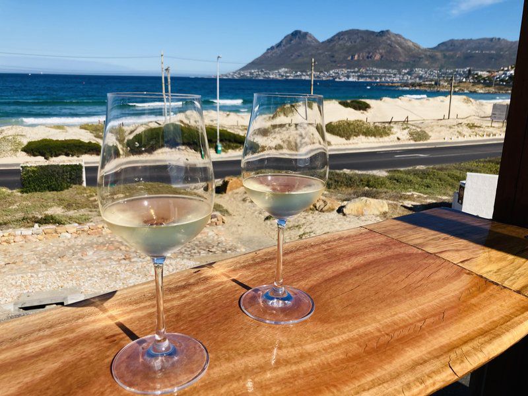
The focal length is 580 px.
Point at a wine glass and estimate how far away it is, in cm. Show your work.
Pixel: (284, 187)
Edge pixels: (276, 323), (288, 94)
Size in pixels = √((288 − 276)² + (323 − 94)²) = 229 px
Actual size ≈ 22.0 cm
Depth = focal length × actual size / size in pixels = 580 × 22.0 / 229 = 55.7 cm
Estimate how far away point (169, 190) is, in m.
0.521
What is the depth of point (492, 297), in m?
0.556
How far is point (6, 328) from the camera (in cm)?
53.4
